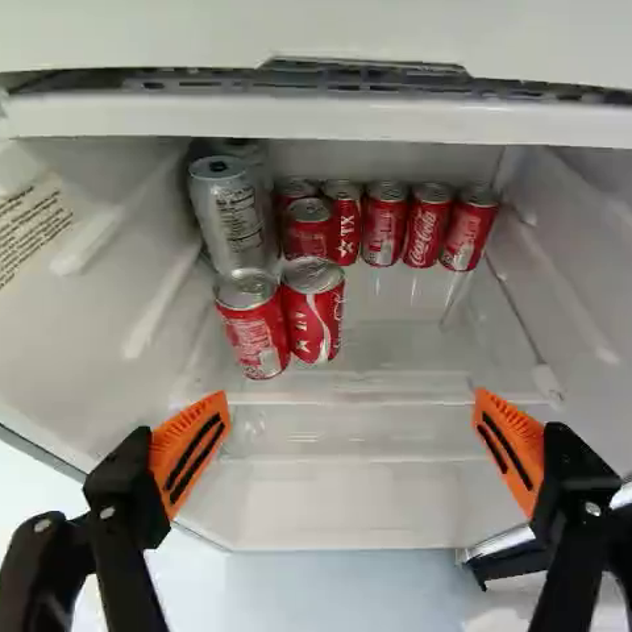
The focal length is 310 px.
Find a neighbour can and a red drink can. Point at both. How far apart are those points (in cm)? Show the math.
Neighbour can: at (474, 211), depth: about 38.6 cm
Red drink can: at (433, 196), depth: about 39.2 cm
Gap in the image plane: about 5.3 cm
Depth gap = 39.2 - 38.6 = 0.6 cm
Total distance = sqrt(gap in the image plane^2 + depth gap^2) = sqrt(5.3^2 + 0.6^2) = 5.3 cm
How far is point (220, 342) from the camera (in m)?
0.383
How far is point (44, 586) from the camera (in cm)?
8.6
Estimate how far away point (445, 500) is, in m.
0.577
